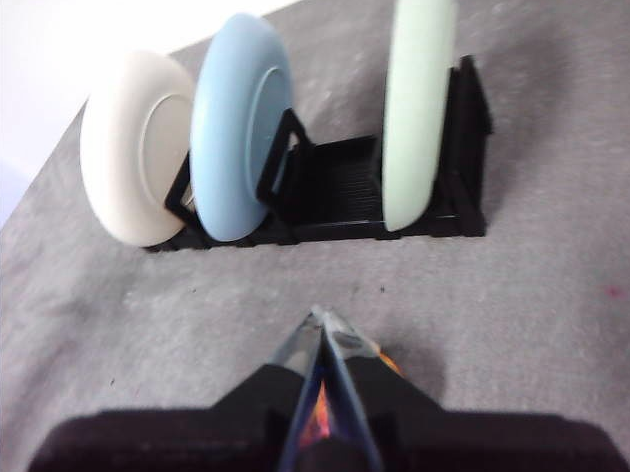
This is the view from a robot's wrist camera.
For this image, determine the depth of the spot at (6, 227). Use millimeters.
829 millimeters
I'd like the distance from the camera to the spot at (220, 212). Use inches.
14.0 inches
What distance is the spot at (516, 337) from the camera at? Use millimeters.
299 millimeters
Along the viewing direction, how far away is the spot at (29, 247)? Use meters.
0.737 meters
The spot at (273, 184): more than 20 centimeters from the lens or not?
Yes
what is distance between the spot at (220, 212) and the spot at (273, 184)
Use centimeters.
7.3 centimeters
